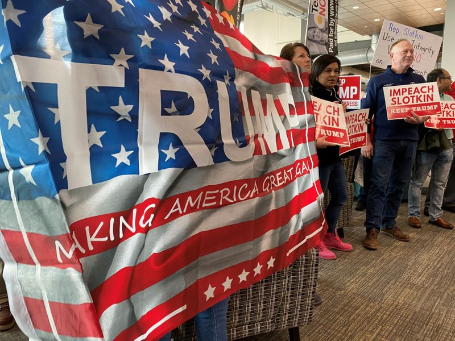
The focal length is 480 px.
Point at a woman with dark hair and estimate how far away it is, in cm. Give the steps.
Position in the image: (330, 153)
Endpoints: (325, 54), (335, 257)
Size in pixels = sqrt((335 - 325)^2 + (257 - 54)^2) = 203 px
Physical size ≈ 153.9 cm
Depth = focal length * physical size / size in pixels = 480 * 153.9 / 203 = 363.9 cm
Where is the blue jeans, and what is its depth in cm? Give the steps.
Position in the image: (388, 181)
Endpoints: (377, 231), (399, 140)
Size in pixels = sqrt((399 - 377)^2 + (231 - 140)^2) = 94 px
Physical size ≈ 81.9 cm
Depth = focal length * physical size / size in pixels = 480 * 81.9 / 94 = 418.2 cm
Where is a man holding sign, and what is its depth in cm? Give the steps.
Position in the image: (390, 146)
Endpoints: (375, 249), (400, 39)
Size in pixels = sqrt((400 - 375)^2 + (249 - 39)^2) = 211 px
Physical size ≈ 183.2 cm
Depth = focal length * physical size / size in pixels = 480 * 183.2 / 211 = 416.8 cm
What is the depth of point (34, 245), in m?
1.840
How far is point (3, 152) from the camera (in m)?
1.830
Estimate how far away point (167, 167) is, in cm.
201.9
